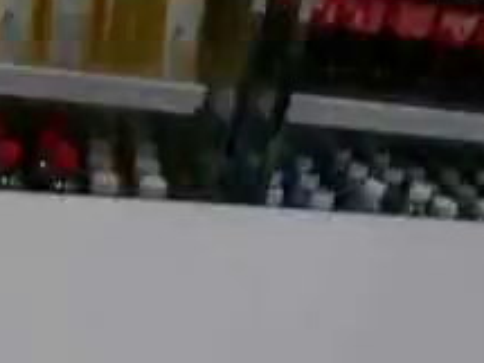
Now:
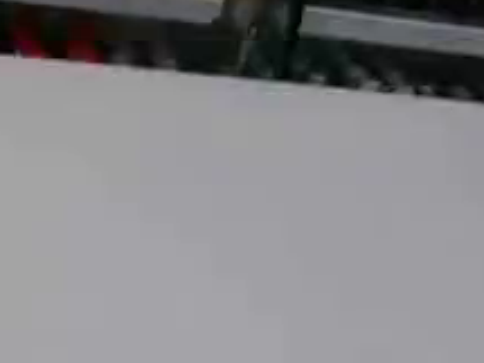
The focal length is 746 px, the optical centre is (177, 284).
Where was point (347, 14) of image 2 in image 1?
[335, 101]
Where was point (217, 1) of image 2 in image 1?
[199, 90]
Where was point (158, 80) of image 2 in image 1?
[136, 203]
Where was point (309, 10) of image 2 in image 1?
[295, 98]
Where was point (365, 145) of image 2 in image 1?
[371, 285]
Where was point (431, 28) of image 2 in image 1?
[421, 114]
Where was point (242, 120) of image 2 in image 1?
[229, 259]
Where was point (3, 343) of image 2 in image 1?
out of view
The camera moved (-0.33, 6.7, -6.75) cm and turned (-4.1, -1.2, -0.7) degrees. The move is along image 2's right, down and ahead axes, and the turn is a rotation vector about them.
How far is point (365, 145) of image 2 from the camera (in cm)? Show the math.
Same point in image 1: (371, 285)
Lens distortion: small
Without the rotation = (371, 285) rotated by (4.1, 1.2, 0.7) degrees = (389, 234)
Shift in y = 234 - 145 = 89 px
Pixels from centre = 234 - 284 = -50 px
Depth = (focal length * move down - pixels from centre * move ahead) / shift = (746 * 6.7 - (-50) * (-6.75)) / 89 = (4998.2 - 337.5) / 89 = 4660.7 / 89 = 52.4 cm
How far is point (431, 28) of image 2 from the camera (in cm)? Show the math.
Same point in image 1: (421, 114)
Lens distortion: small
Without the rotation = (421, 114) rotated by (4.1, 1.2, 0.7) degrees = (446, 59)
Shift in y = 59 - 28 = 31 px
Pixels from centre = 59 - 284 = -225 px
Depth = (focal length * move down - pixels from centre * move ahead) / shift = (746 * 6.7 - (-225) * (-6.75)) / 31 = (4998.2 - 1518.75) / 31 = 3479.45 / 31 = 112.2 cm
